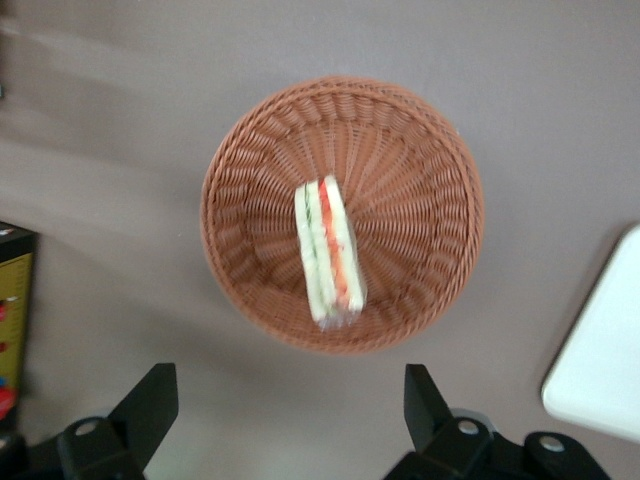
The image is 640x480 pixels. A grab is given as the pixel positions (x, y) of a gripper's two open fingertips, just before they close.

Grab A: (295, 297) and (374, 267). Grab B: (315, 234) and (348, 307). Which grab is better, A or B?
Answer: A

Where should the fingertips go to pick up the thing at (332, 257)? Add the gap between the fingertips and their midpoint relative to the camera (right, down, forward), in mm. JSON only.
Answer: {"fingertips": [[292, 282], [372, 262]], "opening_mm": 80, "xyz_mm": [9, 26, 373]}

